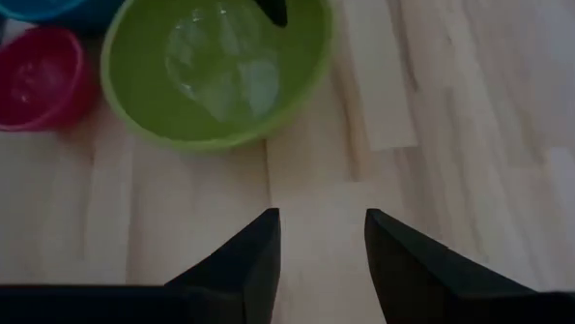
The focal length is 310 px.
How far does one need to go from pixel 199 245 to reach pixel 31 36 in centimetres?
28.4

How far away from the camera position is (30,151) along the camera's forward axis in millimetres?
345

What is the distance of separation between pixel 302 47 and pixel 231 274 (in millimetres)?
248

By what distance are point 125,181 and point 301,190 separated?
18.0 centimetres

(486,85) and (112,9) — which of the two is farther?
(112,9)

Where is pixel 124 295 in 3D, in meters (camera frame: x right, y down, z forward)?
(-0.018, 0.015, 0.034)

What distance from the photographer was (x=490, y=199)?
25.3 cm

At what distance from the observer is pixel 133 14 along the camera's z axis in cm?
26.7

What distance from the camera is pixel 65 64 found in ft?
1.131

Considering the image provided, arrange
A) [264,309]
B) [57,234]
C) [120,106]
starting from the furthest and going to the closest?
[57,234] > [120,106] > [264,309]

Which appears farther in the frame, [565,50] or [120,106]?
[565,50]

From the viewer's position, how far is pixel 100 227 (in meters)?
0.302

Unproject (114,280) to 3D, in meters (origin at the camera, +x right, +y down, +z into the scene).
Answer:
(-0.160, 0.110, 0.283)

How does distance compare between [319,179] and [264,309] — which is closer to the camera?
[264,309]

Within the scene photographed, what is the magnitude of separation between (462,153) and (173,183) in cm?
26.8

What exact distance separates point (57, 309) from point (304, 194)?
0.819ft

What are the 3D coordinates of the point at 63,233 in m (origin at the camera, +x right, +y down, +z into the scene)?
(-0.224, 0.071, 0.307)

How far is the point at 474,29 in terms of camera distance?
30.4cm

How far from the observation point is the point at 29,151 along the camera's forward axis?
0.346 metres

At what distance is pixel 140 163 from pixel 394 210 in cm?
25.1

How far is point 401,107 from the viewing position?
0.957 ft

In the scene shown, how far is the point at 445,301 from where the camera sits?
0.057m

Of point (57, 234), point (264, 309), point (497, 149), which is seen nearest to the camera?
point (264, 309)
